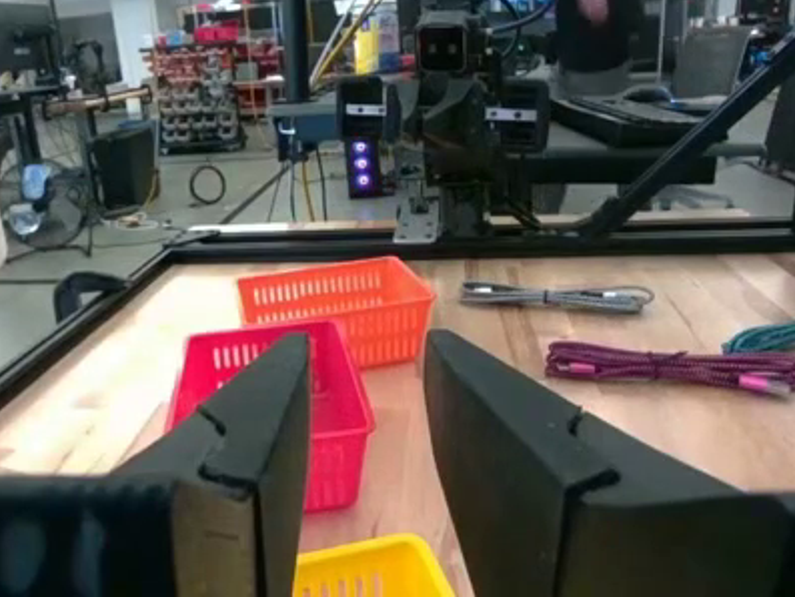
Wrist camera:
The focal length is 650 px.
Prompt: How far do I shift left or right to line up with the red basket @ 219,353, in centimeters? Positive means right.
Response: -7

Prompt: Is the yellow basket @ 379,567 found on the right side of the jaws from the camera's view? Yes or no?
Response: yes

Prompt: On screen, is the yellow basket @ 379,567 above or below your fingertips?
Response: below

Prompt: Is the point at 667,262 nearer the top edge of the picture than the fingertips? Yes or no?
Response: yes

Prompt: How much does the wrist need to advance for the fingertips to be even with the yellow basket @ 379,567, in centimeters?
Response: 9

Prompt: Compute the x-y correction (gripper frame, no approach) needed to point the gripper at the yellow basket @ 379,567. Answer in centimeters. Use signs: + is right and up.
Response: 2, -14

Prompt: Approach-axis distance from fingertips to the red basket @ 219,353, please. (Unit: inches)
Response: 11

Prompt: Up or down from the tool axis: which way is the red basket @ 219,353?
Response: down

